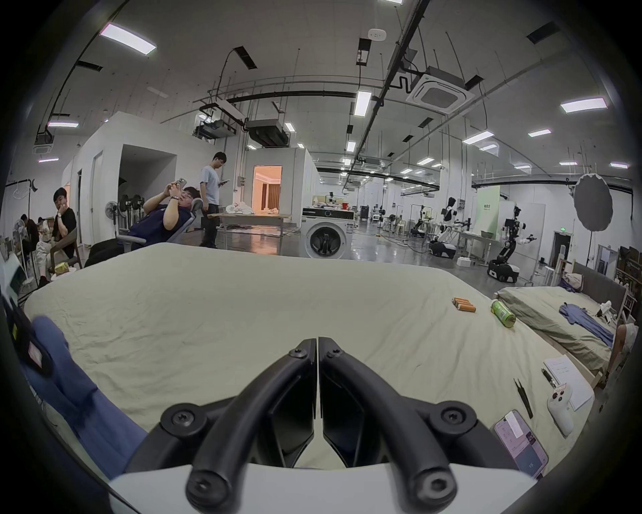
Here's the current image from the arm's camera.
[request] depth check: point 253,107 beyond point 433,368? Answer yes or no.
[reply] Yes.
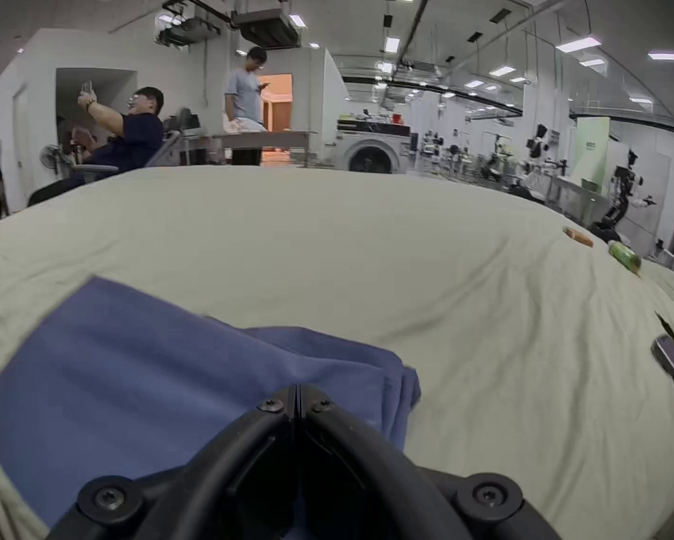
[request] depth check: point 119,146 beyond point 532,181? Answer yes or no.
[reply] No.
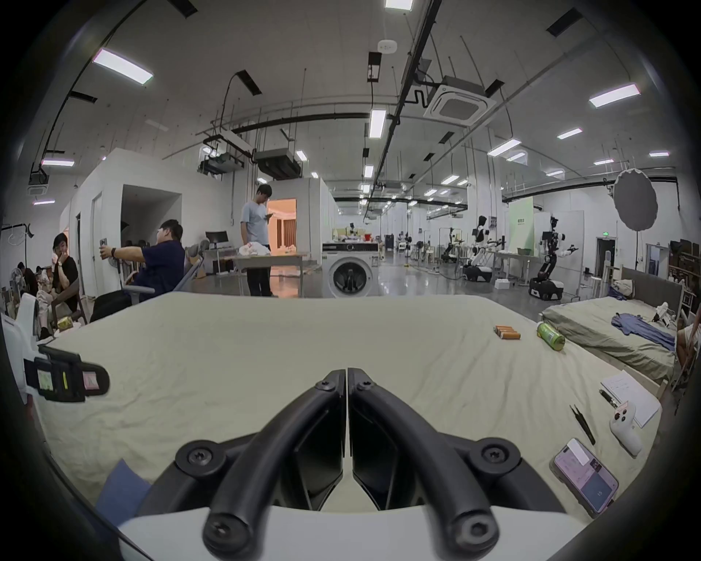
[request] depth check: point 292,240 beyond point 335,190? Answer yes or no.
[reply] No.
